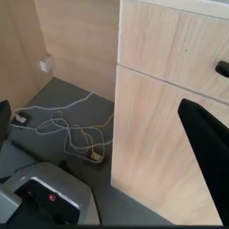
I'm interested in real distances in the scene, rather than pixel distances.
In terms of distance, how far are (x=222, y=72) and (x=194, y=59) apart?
0.04 m

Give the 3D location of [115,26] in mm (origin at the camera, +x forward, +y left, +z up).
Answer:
(984, 2, 390)

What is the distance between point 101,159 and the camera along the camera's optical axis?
3.973ft

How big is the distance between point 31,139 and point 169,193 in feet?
2.81

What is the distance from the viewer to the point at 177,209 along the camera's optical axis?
35.86 inches

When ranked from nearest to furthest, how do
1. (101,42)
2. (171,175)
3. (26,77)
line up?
(171,175), (101,42), (26,77)

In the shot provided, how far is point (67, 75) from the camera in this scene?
1.46 m

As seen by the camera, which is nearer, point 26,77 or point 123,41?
point 123,41

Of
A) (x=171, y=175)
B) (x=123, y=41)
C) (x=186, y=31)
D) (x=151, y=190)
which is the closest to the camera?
(x=186, y=31)

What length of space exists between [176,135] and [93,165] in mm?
756

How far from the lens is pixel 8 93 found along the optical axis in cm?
119.7

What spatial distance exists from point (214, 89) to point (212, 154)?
0.30 meters

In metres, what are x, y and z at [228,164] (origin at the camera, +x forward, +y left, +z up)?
(0.092, -0.043, -0.019)

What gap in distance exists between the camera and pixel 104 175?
1.17m

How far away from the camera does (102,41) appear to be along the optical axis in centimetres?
108.6

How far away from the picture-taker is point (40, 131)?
1316mm

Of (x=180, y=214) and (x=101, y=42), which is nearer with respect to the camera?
(x=180, y=214)

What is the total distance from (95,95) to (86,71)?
18.3cm

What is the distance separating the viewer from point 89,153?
1.23 metres

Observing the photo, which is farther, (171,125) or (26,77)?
(26,77)

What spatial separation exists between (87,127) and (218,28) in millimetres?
1070

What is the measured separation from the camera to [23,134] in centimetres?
131.4

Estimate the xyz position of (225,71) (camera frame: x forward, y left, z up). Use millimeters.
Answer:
(331, -151, 60)
